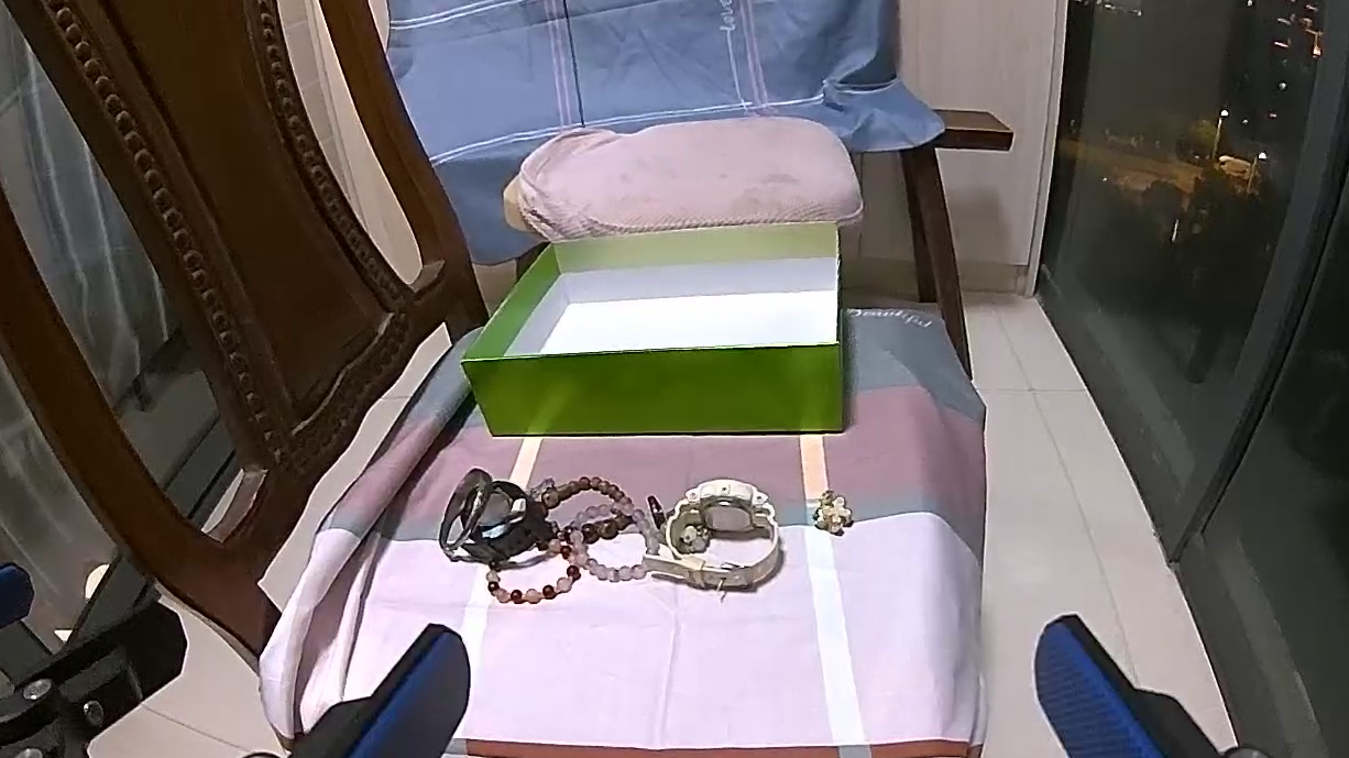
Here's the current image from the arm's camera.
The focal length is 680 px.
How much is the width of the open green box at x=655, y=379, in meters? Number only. 0.297
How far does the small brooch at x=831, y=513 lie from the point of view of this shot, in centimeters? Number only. 40.2
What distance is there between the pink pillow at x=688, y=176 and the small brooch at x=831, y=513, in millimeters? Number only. 455
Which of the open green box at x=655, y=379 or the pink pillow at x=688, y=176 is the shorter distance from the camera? open green box
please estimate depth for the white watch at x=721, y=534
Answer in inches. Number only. 16.1
